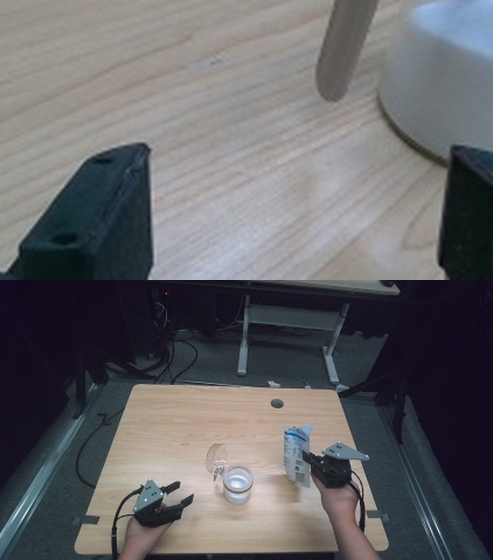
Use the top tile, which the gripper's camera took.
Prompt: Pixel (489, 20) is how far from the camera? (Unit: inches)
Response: 6.8 in

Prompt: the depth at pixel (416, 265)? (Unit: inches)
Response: 6.6 in

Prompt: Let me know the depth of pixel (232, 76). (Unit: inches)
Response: 9.1 in

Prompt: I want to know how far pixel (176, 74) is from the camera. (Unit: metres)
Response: 0.228 m

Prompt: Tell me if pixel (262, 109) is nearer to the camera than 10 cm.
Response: no

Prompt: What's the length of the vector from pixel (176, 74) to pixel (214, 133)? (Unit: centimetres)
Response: 3.7 cm

